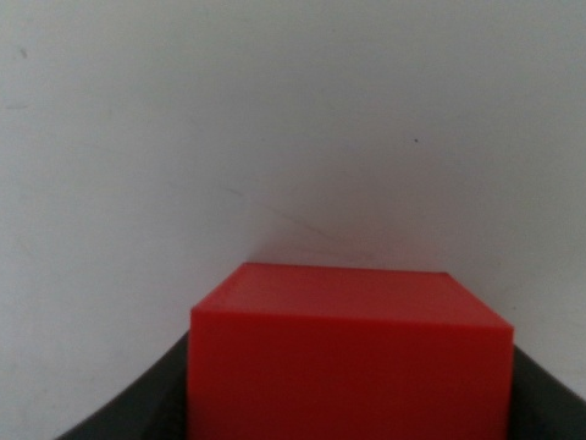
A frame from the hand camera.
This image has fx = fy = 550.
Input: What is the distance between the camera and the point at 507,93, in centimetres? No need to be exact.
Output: roughly 13 cm
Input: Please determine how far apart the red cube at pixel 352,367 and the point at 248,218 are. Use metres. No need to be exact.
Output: roughly 0.06 m
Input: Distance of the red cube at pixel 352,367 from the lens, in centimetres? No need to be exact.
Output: roughly 9 cm
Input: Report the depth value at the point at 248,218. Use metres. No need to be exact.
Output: roughly 0.14 m
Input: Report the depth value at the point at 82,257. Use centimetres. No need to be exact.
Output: roughly 14 cm
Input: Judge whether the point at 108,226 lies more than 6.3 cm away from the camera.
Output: yes
